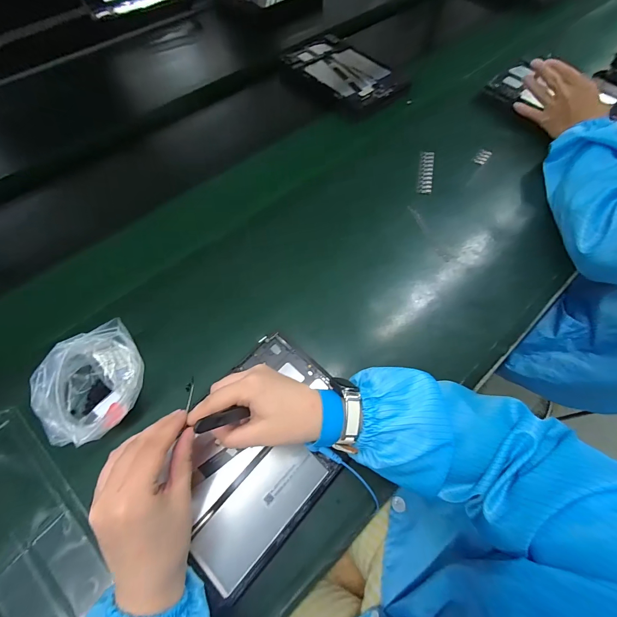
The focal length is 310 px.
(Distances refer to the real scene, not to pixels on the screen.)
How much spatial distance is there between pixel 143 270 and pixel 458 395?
1.418ft

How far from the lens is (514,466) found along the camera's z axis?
271 millimetres

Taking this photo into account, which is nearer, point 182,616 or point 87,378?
point 182,616

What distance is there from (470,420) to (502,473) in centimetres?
4.8

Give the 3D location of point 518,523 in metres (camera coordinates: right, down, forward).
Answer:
(0.166, 0.169, 0.244)

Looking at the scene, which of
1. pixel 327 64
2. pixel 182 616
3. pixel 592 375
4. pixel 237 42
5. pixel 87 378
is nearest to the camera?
pixel 182 616

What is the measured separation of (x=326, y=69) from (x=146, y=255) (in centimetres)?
52.1

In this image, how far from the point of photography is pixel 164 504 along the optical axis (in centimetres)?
22.5

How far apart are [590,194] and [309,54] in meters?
0.585

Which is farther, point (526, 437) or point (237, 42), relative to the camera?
point (237, 42)

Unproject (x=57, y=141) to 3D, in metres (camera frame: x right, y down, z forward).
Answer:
(-0.608, -0.403, 0.750)

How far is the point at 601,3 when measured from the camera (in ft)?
2.702

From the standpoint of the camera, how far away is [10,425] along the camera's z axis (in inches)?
13.52

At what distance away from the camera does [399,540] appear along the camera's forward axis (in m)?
0.417

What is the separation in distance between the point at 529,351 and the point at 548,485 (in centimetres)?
44.9

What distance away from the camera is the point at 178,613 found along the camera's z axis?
0.223 meters

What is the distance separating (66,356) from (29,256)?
476 mm

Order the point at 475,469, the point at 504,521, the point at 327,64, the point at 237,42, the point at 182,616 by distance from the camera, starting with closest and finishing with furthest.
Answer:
the point at 182,616, the point at 504,521, the point at 475,469, the point at 327,64, the point at 237,42

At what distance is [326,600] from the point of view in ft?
1.425

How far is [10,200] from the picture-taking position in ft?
1.951

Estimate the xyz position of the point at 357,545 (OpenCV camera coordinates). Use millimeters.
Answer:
(72, 347, 454)

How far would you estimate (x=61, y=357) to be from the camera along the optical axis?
30.9 cm

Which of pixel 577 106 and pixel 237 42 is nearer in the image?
pixel 577 106
